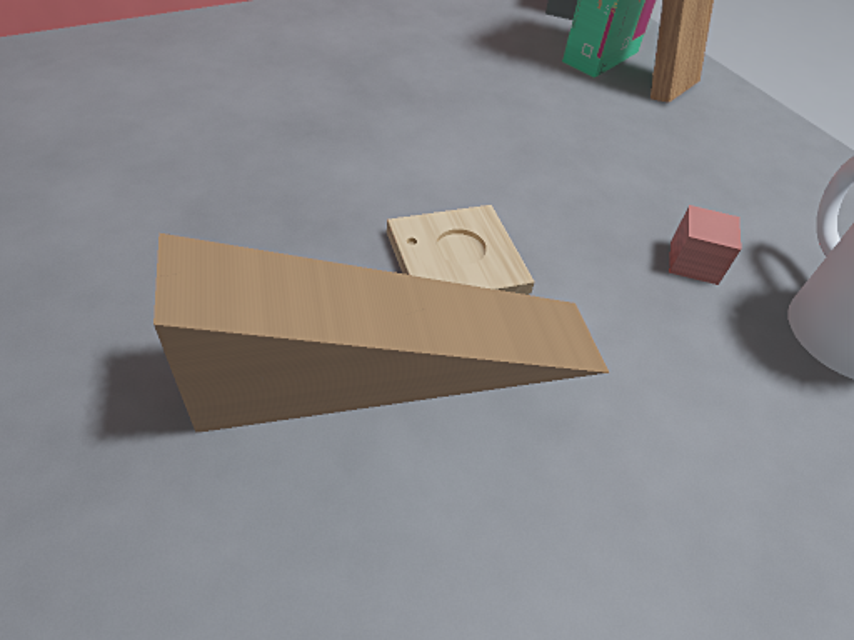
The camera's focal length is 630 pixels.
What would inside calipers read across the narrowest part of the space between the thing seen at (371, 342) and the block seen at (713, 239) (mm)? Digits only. 64
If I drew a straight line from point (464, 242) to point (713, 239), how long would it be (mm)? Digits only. 131
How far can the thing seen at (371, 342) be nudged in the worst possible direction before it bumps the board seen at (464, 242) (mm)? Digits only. 5
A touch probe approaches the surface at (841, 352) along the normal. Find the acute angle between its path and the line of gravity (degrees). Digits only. 90
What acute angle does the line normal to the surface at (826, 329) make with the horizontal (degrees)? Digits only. 0
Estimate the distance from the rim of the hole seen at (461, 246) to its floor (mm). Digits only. 4
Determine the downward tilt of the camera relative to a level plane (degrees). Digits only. 50
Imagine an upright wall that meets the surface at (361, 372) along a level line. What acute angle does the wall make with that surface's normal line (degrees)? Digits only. 90
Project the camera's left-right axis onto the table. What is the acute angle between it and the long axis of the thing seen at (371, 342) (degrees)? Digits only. 13
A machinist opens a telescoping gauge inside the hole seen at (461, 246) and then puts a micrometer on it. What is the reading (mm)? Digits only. 28
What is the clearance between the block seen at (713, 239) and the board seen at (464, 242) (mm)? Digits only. 84
